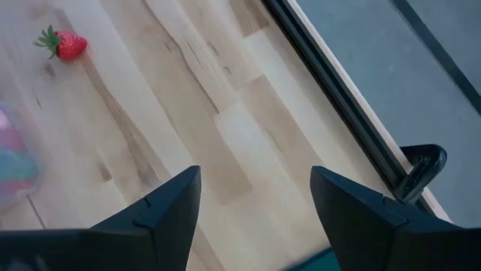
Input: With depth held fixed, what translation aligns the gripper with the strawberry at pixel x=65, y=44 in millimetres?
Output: 208 mm to the left and 54 mm up, roughly.
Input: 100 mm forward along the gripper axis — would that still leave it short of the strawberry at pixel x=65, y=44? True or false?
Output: True
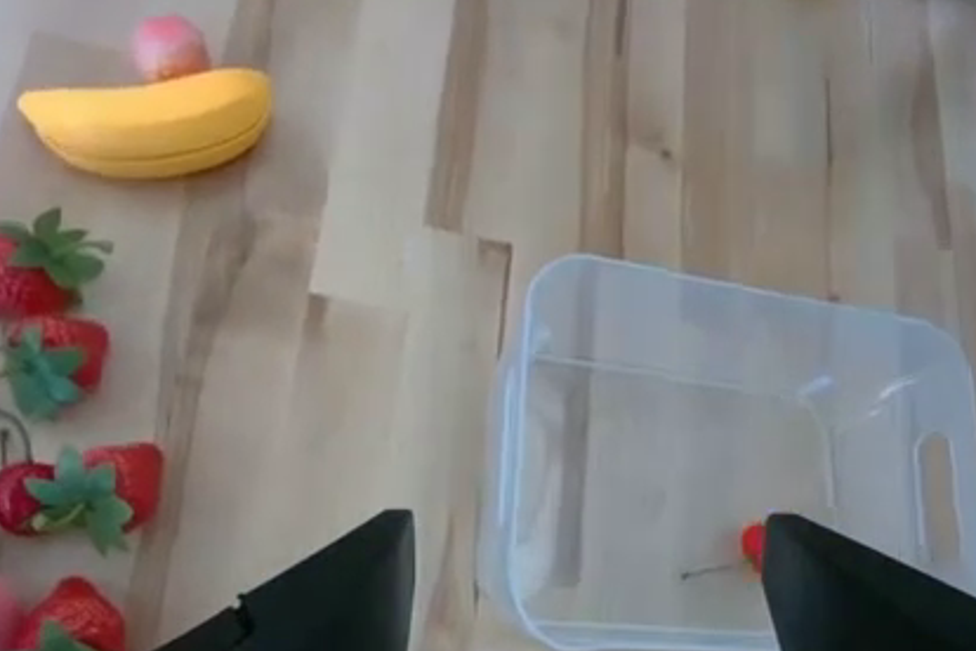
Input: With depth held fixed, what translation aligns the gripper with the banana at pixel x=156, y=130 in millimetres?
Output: 155 mm to the left and 57 mm up, roughly.
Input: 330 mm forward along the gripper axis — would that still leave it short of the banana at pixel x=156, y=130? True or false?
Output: False
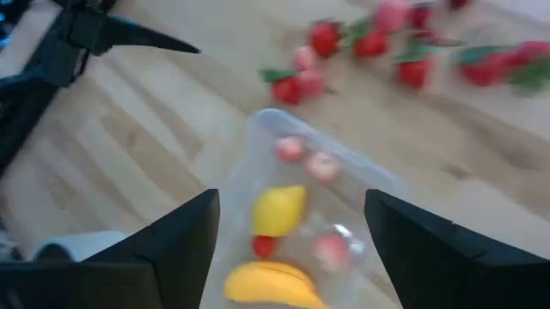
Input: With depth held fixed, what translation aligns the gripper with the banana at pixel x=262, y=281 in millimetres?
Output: 21 mm to the left and 146 mm down, roughly.
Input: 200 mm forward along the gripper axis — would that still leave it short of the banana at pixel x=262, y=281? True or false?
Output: False
